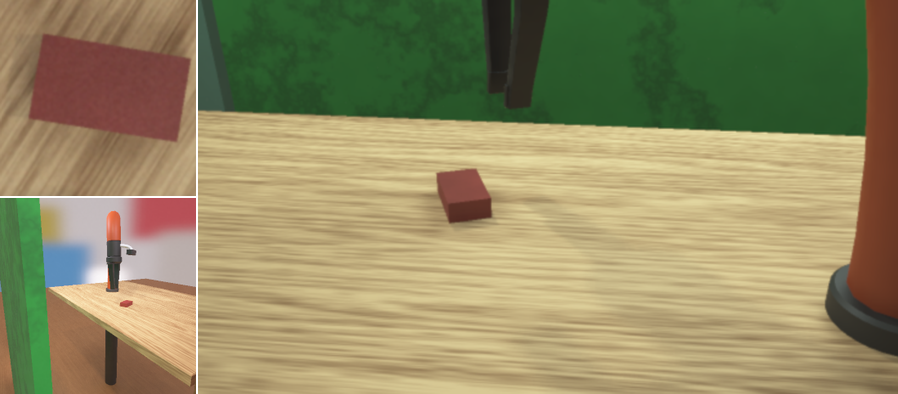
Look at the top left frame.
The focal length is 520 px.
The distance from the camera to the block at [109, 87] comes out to 8.9 inches.
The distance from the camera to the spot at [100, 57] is 8.8 inches.
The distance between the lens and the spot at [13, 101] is 9.7 inches.
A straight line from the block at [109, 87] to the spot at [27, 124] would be 1.8 inches long.
